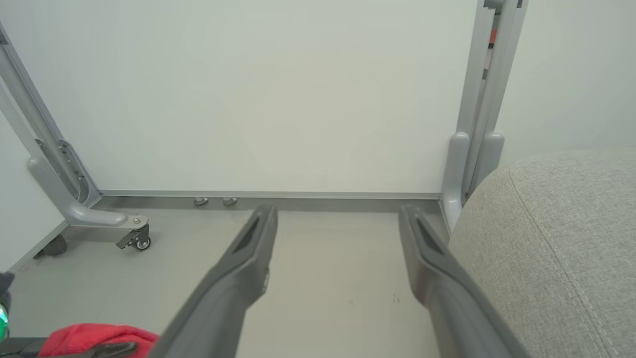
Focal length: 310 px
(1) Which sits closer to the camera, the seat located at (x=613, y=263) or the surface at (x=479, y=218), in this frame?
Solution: seat located at (x=613, y=263)
